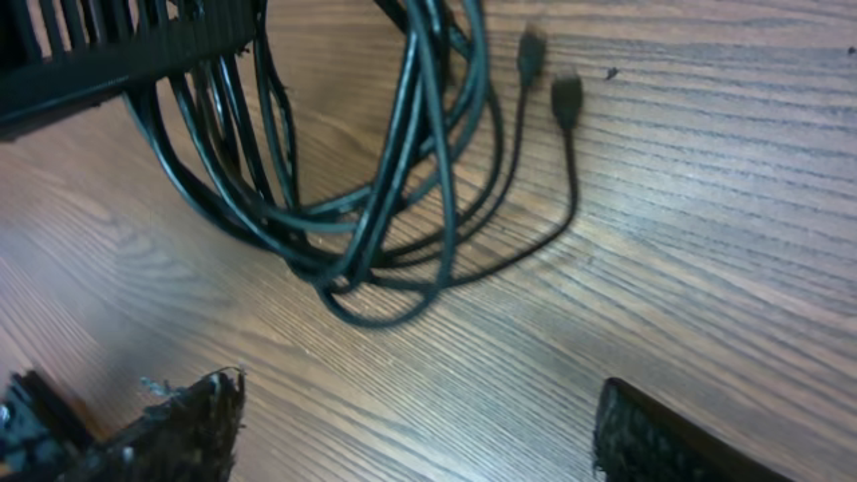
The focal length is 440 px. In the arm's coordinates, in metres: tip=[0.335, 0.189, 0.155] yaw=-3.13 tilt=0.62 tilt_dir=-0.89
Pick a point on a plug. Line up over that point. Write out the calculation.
Plug: pixel (567, 91)
Going straight down, the gripper lands at: (543, 313)
Gap right in the picture ≈ 0.013 m
Gap up in the picture ≈ 0.126 m
Picture right, in the arm's axes = (cos(yaw), sin(yaw)) = (cos(-3.13), sin(-3.13)) = (-1.000, -0.012)
Picture up, in the arm's axes = (-sin(yaw), cos(yaw)) = (0.012, -1.000)
Move = gap right × picture right + gap up × picture up = 0.013 × (-1.000, -0.012) + 0.126 × (0.012, -1.000) = (-0.011, -0.126) m
Goal = tip + move = (0.335, 0.189) + (-0.011, -0.126) = (0.324, 0.063) m
Length of the move = √((-0.011)² + (-0.126)²) = 0.126 m
Lined up before the move (within 0.02 m)? 0.126 ≥ 0.02, so no
